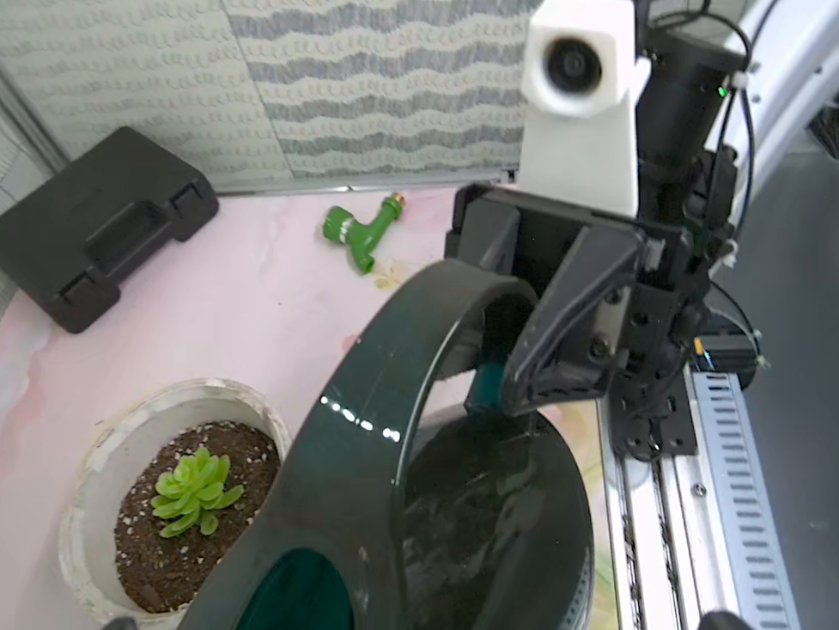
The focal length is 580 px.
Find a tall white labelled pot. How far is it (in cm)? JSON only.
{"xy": [195, 403], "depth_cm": 45.9}
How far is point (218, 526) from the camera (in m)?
0.423
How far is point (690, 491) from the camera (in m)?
0.495
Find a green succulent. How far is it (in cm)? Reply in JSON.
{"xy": [195, 496], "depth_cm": 41.9}
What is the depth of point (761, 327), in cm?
56.9
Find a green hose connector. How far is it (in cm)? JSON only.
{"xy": [355, 235], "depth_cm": 67.9}
